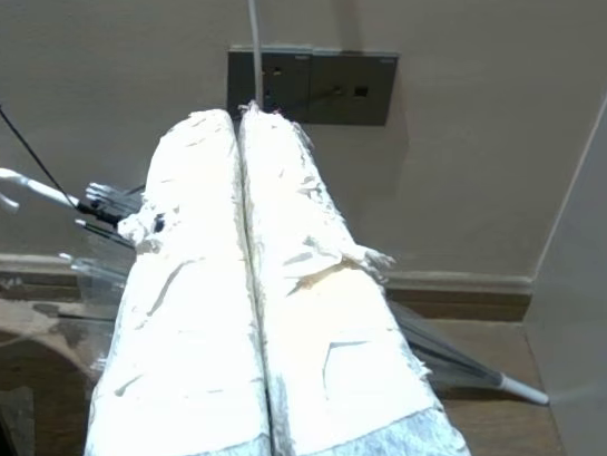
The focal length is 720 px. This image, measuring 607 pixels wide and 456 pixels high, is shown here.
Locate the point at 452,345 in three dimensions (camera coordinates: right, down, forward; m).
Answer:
(0.191, 0.155, 1.020)

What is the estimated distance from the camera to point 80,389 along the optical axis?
0.899m

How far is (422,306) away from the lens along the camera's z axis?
1032 mm

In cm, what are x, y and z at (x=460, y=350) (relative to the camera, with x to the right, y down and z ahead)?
(20.0, 16.2, 101.7)

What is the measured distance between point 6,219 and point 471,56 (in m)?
0.600

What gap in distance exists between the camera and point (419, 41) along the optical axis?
75.2 centimetres

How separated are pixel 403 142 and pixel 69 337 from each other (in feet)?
1.656

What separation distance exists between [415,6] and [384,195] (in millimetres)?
255

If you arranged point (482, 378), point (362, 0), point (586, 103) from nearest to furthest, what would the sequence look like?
point (362, 0) → point (586, 103) → point (482, 378)

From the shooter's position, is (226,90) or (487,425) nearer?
(226,90)

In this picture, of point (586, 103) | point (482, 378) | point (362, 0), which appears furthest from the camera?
point (482, 378)

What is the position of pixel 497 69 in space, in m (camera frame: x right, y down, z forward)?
(0.196, -0.165, 0.783)

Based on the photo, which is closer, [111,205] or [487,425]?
[111,205]

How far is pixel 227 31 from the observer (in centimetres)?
72.8

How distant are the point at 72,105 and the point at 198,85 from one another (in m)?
0.149

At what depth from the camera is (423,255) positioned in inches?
38.68

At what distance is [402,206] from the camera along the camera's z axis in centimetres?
91.8

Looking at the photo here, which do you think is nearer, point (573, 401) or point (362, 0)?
point (362, 0)

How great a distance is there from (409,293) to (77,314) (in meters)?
0.457

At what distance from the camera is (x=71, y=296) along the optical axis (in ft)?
3.251

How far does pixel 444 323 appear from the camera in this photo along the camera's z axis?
1041mm

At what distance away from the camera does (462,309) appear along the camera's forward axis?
1037 millimetres

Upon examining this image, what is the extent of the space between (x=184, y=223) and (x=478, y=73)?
0.737m
